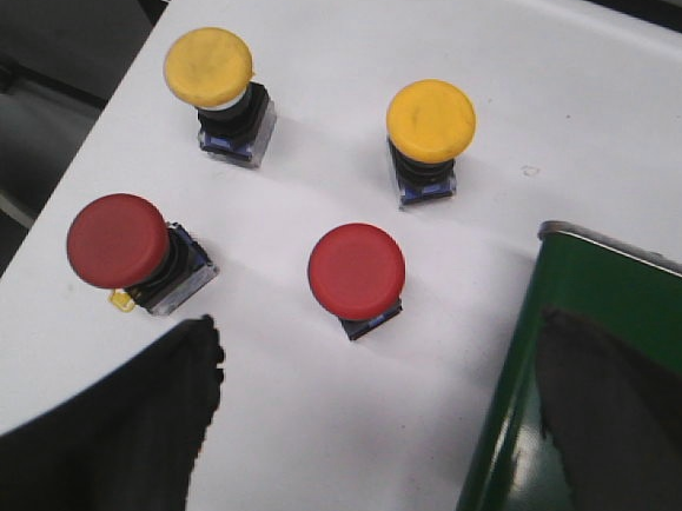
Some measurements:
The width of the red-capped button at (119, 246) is 3.8 centimeters.
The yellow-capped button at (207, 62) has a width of 3.6 centimeters.
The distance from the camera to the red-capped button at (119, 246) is 22.5 centimeters.
